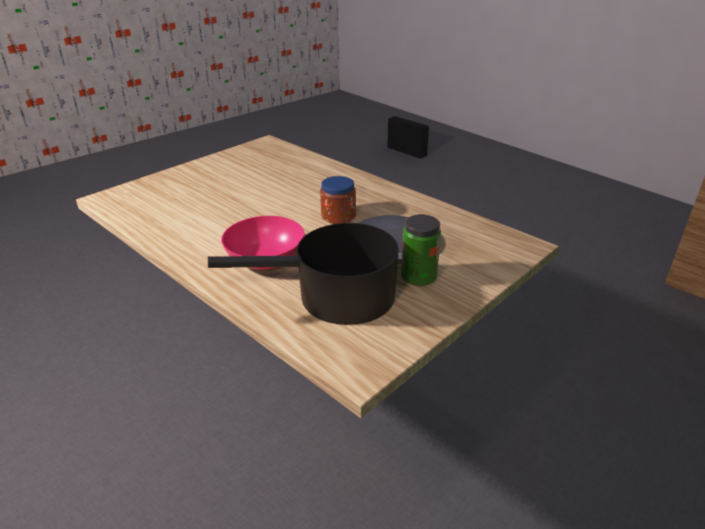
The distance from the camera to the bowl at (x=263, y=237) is one hundred thirty-one centimetres.
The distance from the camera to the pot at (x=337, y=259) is one hundred twenty-one centimetres.
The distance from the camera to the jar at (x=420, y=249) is one hundred eleven centimetres.
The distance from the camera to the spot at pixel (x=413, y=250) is one hundred twelve centimetres.
